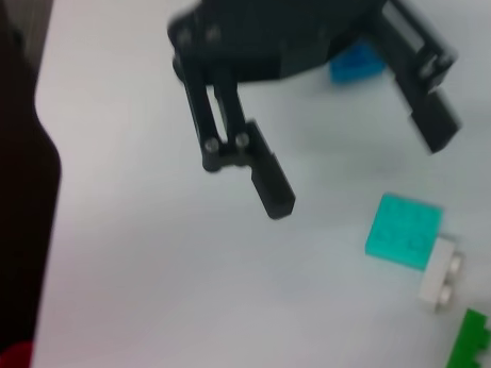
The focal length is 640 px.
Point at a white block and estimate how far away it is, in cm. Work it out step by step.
Position in the image: (444, 262)
Edge pixels: (429, 310), (452, 242)
Size in the image = √((452 - 429)² + (310 - 242)²) = 72 px
Physical size ≈ 3.3 cm
Distance = focal length · physical size / size in the image = 640 · 3.3 / 72 = 29.3 cm
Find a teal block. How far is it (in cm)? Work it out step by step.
Position in the image: (405, 230)
Edge pixels: (394, 262), (413, 200)
Size in the image = √((413 - 394)² + (262 - 200)²) = 65 px
Physical size ≈ 3.2 cm
Distance = focal length · physical size / size in the image = 640 · 3.2 / 65 = 31.5 cm
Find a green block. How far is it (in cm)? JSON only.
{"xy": [473, 339], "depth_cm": 28.0}
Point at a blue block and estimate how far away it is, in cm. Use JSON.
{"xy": [357, 63], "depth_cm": 36.6}
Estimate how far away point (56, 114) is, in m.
0.382
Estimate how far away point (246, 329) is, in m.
0.303
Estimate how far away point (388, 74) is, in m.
0.377
